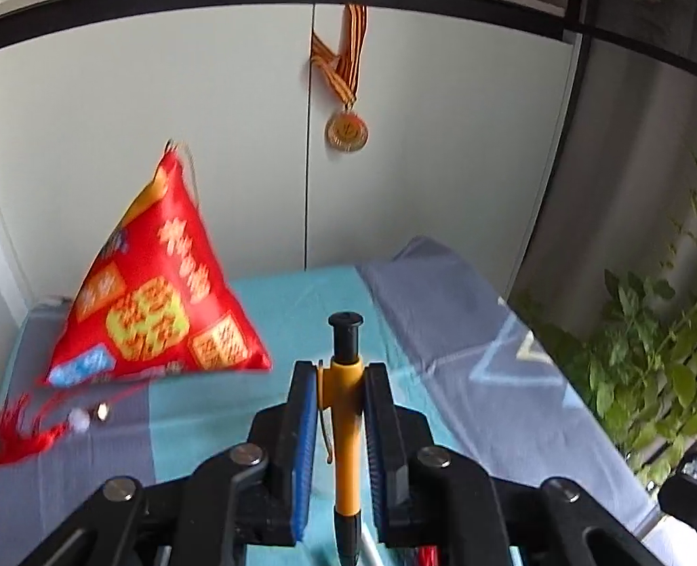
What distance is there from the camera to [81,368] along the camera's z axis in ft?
0.908

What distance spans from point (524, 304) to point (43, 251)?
2.788 feet

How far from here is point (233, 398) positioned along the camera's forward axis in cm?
35.6

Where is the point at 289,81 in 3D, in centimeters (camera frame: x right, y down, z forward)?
(-8.5, -28.9, 54.3)

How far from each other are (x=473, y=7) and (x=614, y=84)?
1.149ft

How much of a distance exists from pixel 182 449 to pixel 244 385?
0.281ft

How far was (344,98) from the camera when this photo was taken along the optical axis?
22.15 inches

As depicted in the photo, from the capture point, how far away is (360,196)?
709mm

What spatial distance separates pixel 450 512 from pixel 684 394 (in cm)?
69.8

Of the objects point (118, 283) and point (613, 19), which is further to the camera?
point (613, 19)

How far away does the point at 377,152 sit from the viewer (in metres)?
0.665

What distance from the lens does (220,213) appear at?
638mm

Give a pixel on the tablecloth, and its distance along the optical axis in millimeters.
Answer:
[276, 316], 445 millimeters

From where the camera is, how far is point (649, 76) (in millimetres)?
558

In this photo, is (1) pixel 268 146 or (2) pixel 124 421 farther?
(1) pixel 268 146

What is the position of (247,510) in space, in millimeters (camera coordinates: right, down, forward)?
(-19, 44, 70)

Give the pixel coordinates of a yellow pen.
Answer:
(346, 437)

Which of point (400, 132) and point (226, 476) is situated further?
point (400, 132)

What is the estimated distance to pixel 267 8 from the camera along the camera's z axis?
46.6cm
